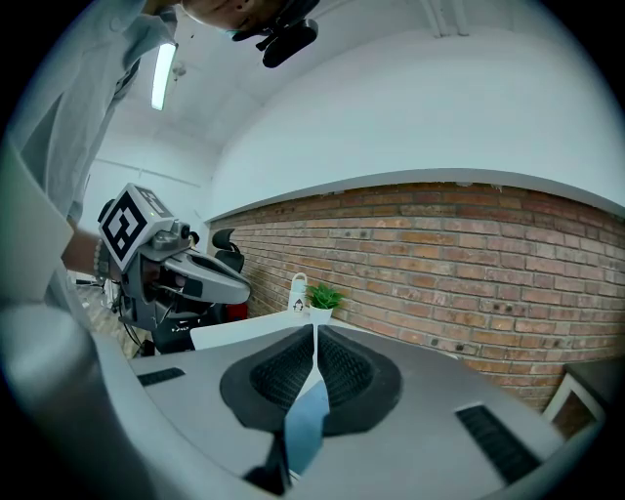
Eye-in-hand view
Query: Of the two, pixel (335, 145) and pixel (401, 132), which is closest to the camera? Reply in plain English.
Result: Looks like pixel (401, 132).
Query: depth from camera for pixel (223, 242)
Measure in centimetres. Roughly is fine. Reply in plain English.
Result: It's 104 cm away.
Query: Would pixel (263, 132) be more than 60 cm from the camera in this shot? (yes/no)
Result: Yes.
Query: depth check: pixel (244, 228) beyond pixel (273, 234)? (yes/no)
Result: Yes.
Query: Depth estimate for pixel (287, 220), please. Measure in centimetres. Roughly is fine. Reply in plain English.
Result: It's 108 cm away.
